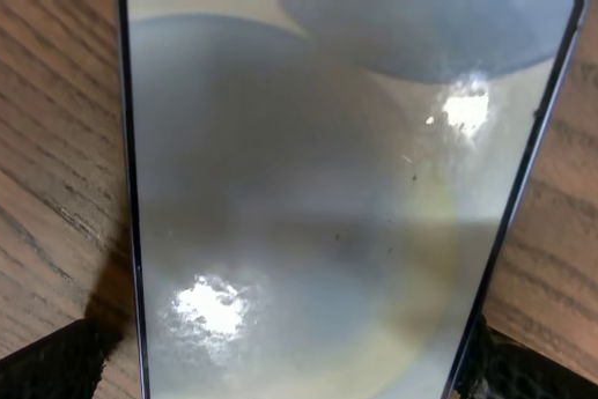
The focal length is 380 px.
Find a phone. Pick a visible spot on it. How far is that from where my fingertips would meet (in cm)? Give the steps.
Where the fingertips would meet: at (281, 341), depth ~ 9.5 cm
Phone: at (337, 119), depth ~ 7.6 cm
Ahead = object depth - fingertip depth = 7.6 - 9.5 = -1.9 cm
Right of the fingertips ~ 1.1 cm
Down from the fingertips ~ -5.2 cm
Straight-line distance = sqrt(ahead**2 + right**2 + down**2) = sqrt((-1.9)**2 + 1.1**2 + (-5.2)**2) = 5.6 cm
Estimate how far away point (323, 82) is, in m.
0.074
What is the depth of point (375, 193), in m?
0.081
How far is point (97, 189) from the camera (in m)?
0.084
